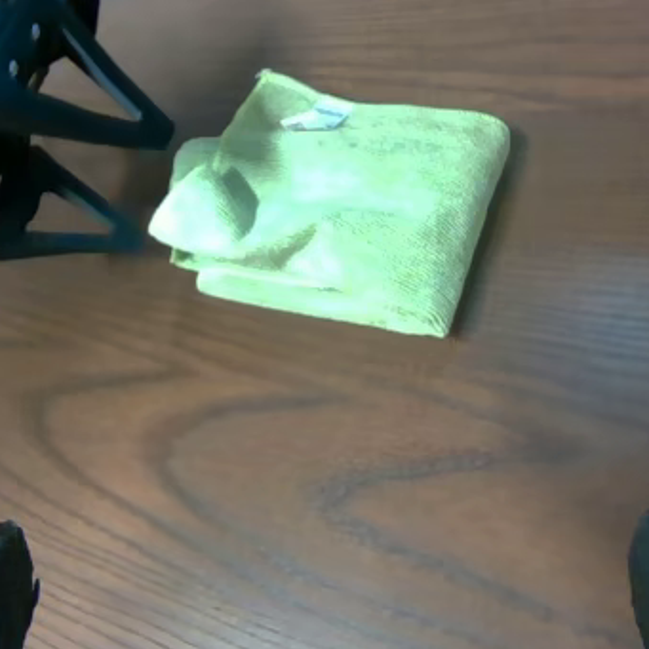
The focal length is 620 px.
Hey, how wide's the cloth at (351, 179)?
16.1 centimeters.
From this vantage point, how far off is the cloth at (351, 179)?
28.6 centimeters.
